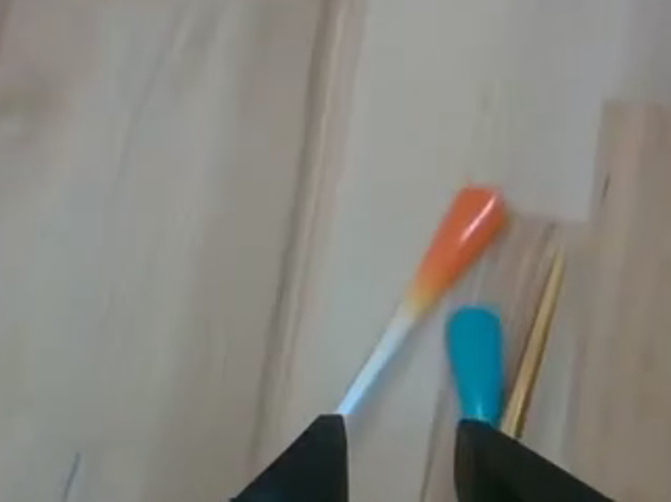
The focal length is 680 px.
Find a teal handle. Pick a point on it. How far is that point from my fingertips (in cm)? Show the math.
Where the fingertips would meet: at (405, 447), depth ≈ 11.0 cm
Teal handle: at (473, 323), depth ≈ 22.2 cm
Ahead = object depth − fingertip depth = 22.2 − 11.0 = 11.2 cm
Right of the fingertips ≈ 3.3 cm
Down from the fingertips ≈ -2.1 cm
Distance = √(ahead² + right² + down²) = √(11.2² + 3.3² + (-2.1)²) = 11.9 cm
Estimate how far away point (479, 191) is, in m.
0.230
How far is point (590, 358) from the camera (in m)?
0.226
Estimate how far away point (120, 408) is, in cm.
21.4
